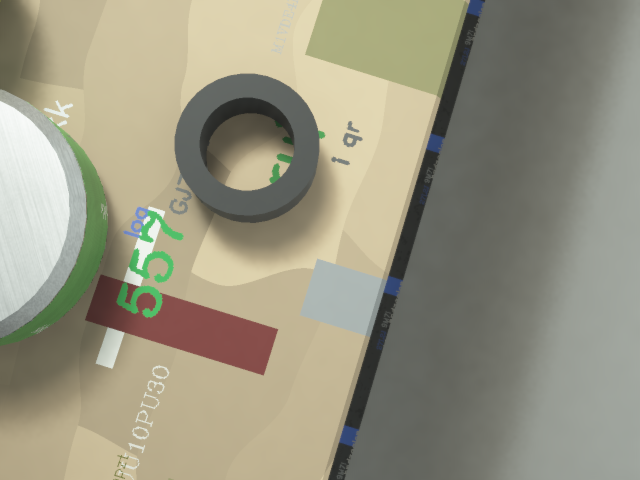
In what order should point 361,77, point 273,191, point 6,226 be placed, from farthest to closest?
point 361,77 > point 273,191 > point 6,226

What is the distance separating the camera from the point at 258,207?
0.242m

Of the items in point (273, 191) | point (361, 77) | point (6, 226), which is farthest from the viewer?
point (361, 77)

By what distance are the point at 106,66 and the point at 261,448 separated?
14.8cm

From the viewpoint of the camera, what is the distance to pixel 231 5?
0.882 ft

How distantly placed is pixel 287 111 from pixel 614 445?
203 mm

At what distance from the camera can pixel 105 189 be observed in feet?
0.852

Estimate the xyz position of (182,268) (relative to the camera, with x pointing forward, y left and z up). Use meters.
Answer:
(0.258, 0.049, -0.010)

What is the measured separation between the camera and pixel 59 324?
0.834ft

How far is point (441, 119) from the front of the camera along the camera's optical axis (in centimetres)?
119.0

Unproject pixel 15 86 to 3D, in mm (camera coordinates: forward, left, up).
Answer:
(263, 110, 56)

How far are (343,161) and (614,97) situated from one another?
0.849 ft

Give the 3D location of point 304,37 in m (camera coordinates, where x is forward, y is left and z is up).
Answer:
(0.268, 0.006, 0.075)

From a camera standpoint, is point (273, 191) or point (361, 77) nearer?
point (273, 191)

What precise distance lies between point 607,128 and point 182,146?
0.300 m

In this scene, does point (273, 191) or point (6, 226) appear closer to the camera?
point (6, 226)

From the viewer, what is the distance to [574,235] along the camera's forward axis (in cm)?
44.2

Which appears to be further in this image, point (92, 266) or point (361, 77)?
point (361, 77)

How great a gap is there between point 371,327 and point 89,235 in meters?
0.102

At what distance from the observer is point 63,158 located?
0.743ft

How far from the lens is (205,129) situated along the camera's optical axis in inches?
9.82

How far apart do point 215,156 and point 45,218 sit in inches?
2.58

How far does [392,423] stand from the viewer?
86.0cm
